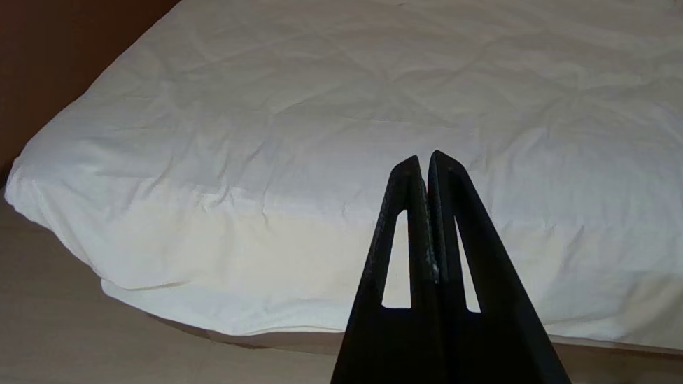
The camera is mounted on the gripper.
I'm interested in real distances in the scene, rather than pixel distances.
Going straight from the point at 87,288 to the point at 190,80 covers 0.705 meters.
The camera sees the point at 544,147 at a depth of 0.578 meters.
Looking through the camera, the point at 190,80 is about 0.746 meters away.
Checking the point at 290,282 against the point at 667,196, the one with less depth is the point at 667,196.
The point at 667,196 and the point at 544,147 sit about 0.154 meters from each other.
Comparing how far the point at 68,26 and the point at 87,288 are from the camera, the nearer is the point at 87,288.
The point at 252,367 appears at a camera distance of 0.992 meters.
